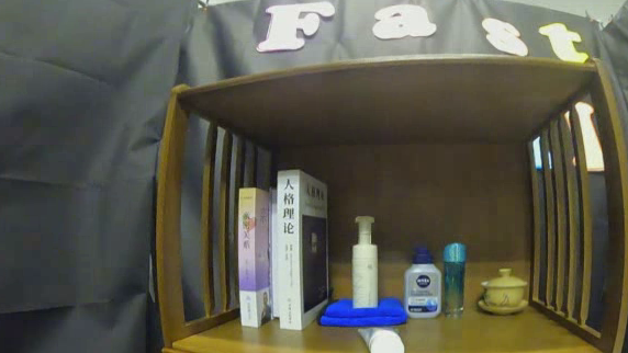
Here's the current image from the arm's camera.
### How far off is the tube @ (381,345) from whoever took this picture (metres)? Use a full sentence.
The distance between the lens and the tube @ (381,345) is 0.320 m.

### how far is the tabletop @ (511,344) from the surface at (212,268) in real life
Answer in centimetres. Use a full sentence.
The tabletop @ (511,344) lies at a distance from the surface at (212,268) of about 43.2 cm.

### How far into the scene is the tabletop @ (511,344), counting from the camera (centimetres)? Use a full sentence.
The tabletop @ (511,344) has a depth from the camera of 33.8 cm.

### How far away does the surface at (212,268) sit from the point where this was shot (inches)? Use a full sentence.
The surface at (212,268) appears at a camera distance of 20.0 in.

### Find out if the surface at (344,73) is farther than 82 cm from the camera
No.

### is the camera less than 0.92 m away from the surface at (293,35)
No.

